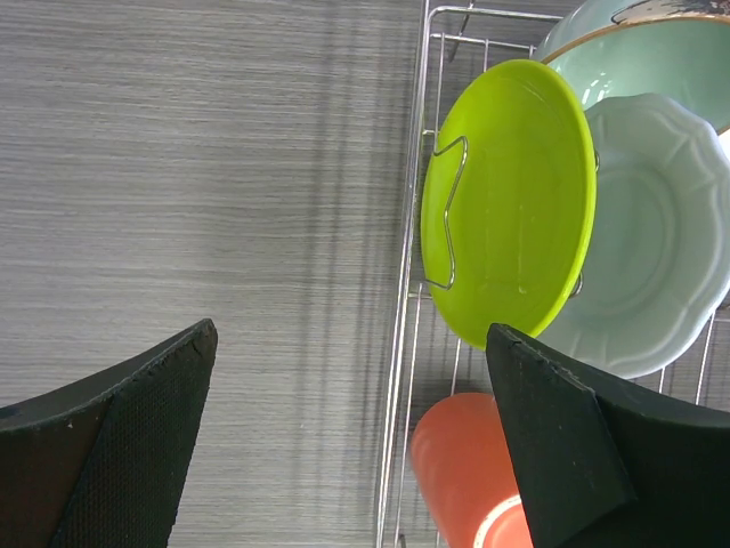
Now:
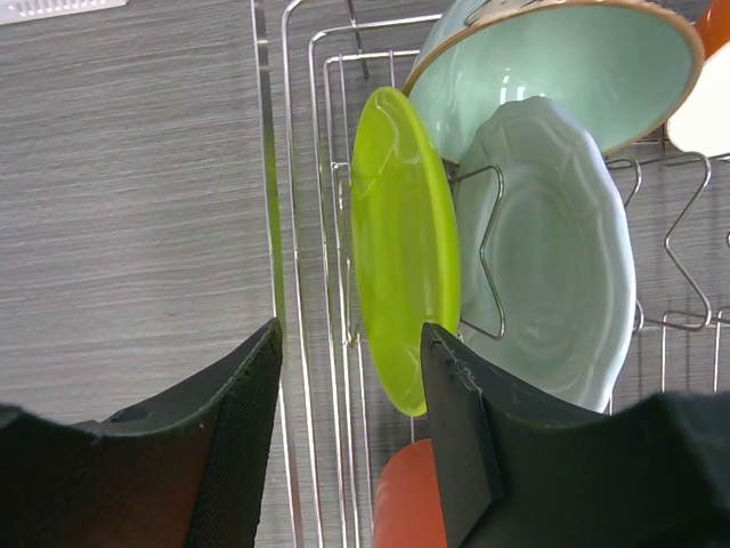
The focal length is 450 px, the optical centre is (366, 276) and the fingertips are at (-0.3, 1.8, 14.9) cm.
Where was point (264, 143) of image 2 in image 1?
[346, 100]
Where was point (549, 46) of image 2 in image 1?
[641, 56]
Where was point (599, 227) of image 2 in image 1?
[711, 199]
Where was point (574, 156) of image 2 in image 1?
[691, 142]
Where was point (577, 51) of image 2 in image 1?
[666, 64]
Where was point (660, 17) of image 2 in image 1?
out of view
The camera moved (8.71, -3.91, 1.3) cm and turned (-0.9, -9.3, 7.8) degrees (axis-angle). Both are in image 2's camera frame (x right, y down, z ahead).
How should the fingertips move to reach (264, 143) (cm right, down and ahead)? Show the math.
Same point in image 1: (346, 100)
Lens distortion: small
Without the rotation = (346, 100) rotated by (0.9, 9.3, -7.8) degrees = (395, 91)
Disparity in x = 395 - 264 = 131 px
Pixels from centre = 395 - 366 = 29 px
Depth = (focal length × move right - pixels from centre × move ahead) / disparity = (450 × 8.71 - 29 × 1.3) / 131 = (3919.5 - 37.7) / 131 = 3881.8 / 131 = 29.6 cm
Right of the camera = (x - centre x) × depth / focal length = (264 - 366) × 29.6 / 450 = -6.7 cm
Down from the camera = (y - centre y) × depth / focal length = (143 - 276) × 29.6 / 450 = -8.7 cm
From the fingertips = (right, down, depth) - fingertips = (-6.7, -8.7, 29.6) - (-0.3, 1.8, 14.9) = (-6.4, -10.5, 14.7) cm
Would the fingertips close on that exact spot? no
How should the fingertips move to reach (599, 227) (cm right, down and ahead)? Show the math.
Same point in image 1: (711, 199)
Lens distortion: small
Without the rotation = (711, 199) rotated by (0.9, 9.3, -7.8) degrees = (829, 120)
Disparity in x = 829 - 599 = 230 px
Pixels from centre = 829 - 366 = 463 px
Depth = (focal length × move right - pixels from centre × move ahead) / disparity = (450 × 8.71 - 463 × 1.3) / 230 = (3919.5 - 601.9) / 230 = 3317.6 / 230 = 14.4 cm
Right of the camera = (x - centre x) × depth / focal length = (599 - 366) × 14.4 / 450 = 7.5 cm
Down from the camera = (y - centre y) × depth / focal length = (227 - 276) × 14.4 / 450 = -1.6 cm
From the fingertips = (right, down, depth) - fingertips = (7.5, -1.6, 14.4) - (-0.3, 1.8, 14.9) = (7.8, -3.4, -0.5) cm
Would the fingertips close on that exact spot? no
